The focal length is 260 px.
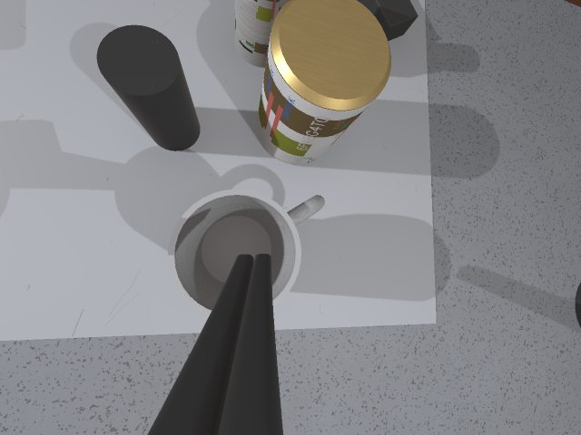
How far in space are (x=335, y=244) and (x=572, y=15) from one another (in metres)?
0.470

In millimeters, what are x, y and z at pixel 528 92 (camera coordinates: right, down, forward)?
(298, -156, 323)

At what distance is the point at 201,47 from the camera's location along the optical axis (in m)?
0.243

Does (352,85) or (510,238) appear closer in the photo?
(352,85)

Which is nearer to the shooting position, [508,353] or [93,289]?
[93,289]

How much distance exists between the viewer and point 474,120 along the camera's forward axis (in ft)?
0.989

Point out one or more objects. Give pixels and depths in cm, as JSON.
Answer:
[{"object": "cylinder", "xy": [151, 83], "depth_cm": 14.6}, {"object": "mug", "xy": [235, 242], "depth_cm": 22.7}, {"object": "can", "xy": [319, 75], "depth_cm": 14.2}]

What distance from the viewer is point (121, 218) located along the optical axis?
0.214m

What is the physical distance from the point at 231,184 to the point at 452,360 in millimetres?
282

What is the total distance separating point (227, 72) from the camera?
0.245m

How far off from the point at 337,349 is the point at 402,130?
23.4 centimetres

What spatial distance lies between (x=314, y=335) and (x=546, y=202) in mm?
321

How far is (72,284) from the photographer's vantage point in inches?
7.95

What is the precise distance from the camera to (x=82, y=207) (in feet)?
0.685

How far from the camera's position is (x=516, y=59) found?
0.325 metres

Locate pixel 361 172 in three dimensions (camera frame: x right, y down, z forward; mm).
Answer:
(73, -46, 263)

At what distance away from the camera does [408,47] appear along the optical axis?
11.48 inches

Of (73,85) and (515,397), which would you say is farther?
(515,397)
